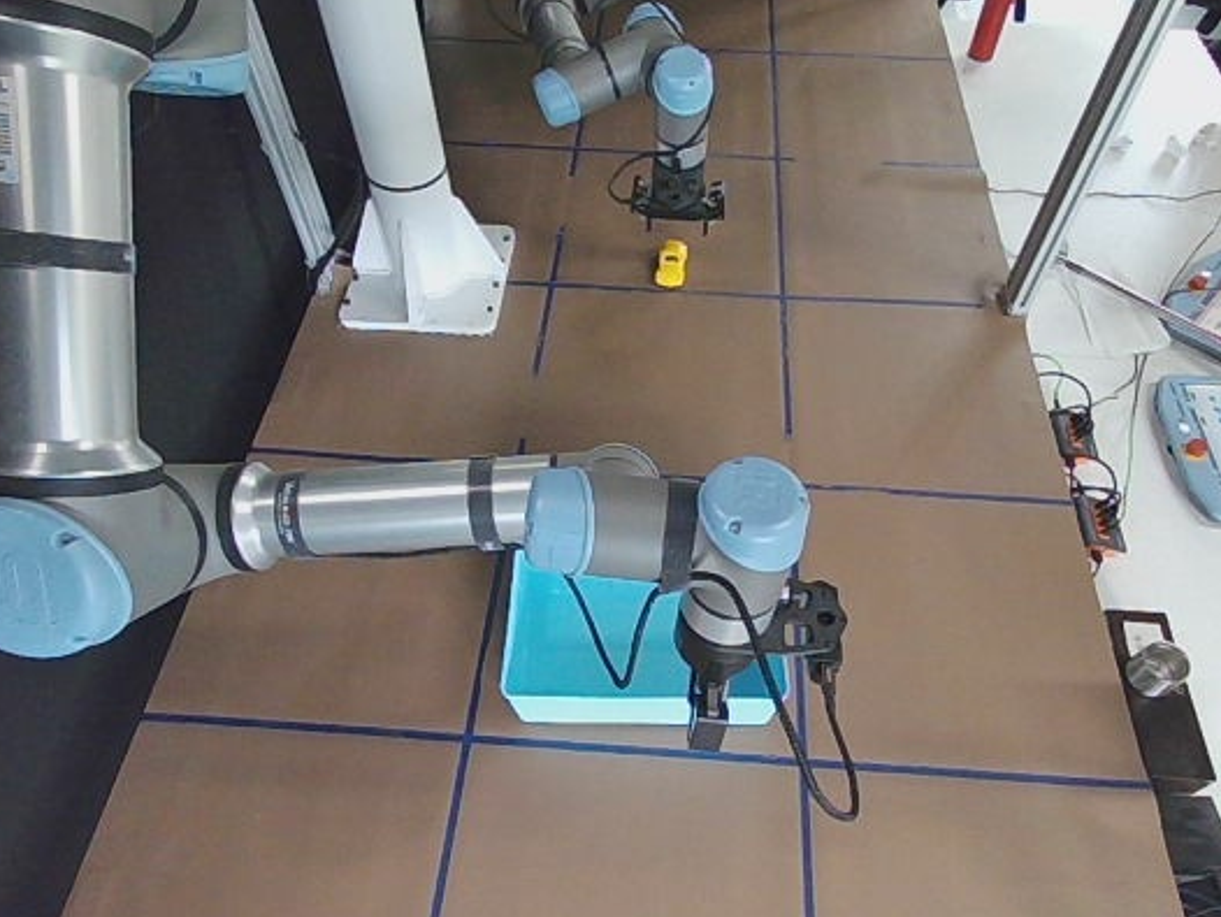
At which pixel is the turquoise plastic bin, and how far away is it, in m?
(579, 651), 1.073 m
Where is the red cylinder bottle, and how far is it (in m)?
(994, 12), 2.021 m
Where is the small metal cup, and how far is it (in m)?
(1157, 667), 1.087 m
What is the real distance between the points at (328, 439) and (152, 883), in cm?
62.1
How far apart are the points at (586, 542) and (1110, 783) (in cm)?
77.2
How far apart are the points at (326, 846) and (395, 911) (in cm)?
11.0
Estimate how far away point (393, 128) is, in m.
1.199
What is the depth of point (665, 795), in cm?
98.6
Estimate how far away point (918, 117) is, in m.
1.786
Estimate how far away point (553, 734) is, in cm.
102.5
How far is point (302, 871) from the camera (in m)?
0.939
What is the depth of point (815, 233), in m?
1.564
